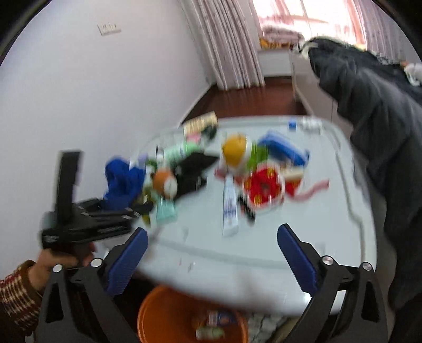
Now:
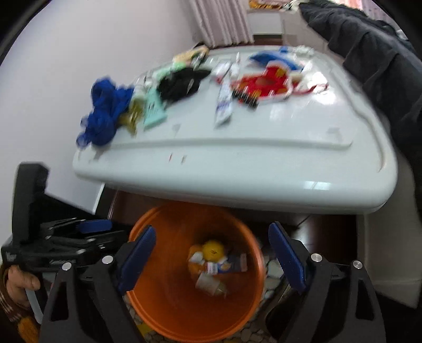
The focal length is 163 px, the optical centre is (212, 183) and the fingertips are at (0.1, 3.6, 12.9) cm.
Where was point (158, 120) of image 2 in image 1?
[169, 217]
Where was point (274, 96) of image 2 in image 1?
[273, 203]
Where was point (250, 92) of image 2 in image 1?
[252, 198]
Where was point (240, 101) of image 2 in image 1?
[242, 209]
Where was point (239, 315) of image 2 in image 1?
out of view
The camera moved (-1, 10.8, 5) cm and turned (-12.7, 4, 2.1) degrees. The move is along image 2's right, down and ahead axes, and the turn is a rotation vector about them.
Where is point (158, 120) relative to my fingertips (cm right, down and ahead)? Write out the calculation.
Match in image 1: (169, 217)
Lens distortion: too large to triangulate
Estimated depth ≈ 24.9 cm
Right of the camera ≈ -9.1 cm
Down from the camera ≈ -10.5 cm
From the fingertips = (right, down, depth) - fingertips = (-9.1, -10.5, 24.9) - (0.1, 3.6, 12.9) = (-9.2, -14.1, 12.0) cm
If I closed now, would that point be between the fingertips? no
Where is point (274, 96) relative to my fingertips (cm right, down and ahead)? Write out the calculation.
Match in image 1: (273, 203)
Lens distortion: too large to triangulate
Estimated depth ≈ 20.8 cm
Right of the camera ≈ 9.3 cm
Down from the camera ≈ -13.2 cm
From the fingertips = (right, down, depth) - fingertips = (9.3, -13.2, 20.8) - (0.1, 3.6, 12.9) = (9.2, -16.8, 7.9) cm
If I closed now, would that point be between the fingertips? no
